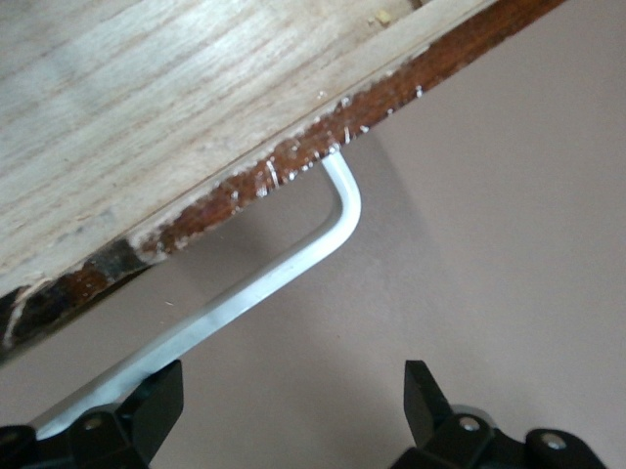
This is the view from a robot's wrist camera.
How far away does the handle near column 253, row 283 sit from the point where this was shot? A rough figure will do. Close to 14cm.
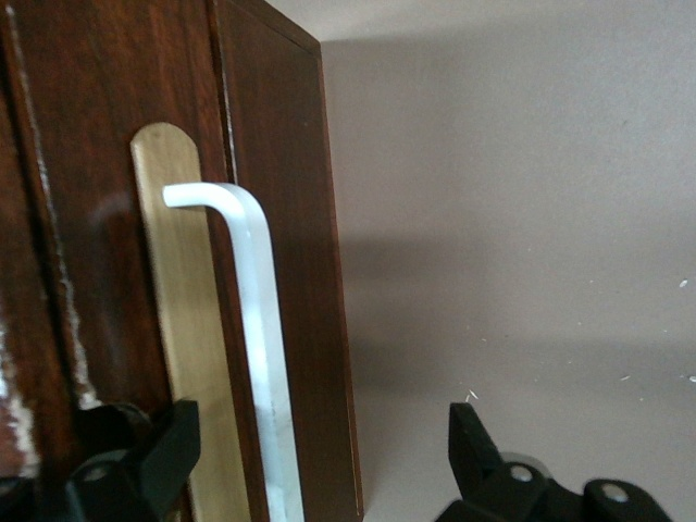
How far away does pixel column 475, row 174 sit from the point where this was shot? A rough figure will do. Close to 25cm.
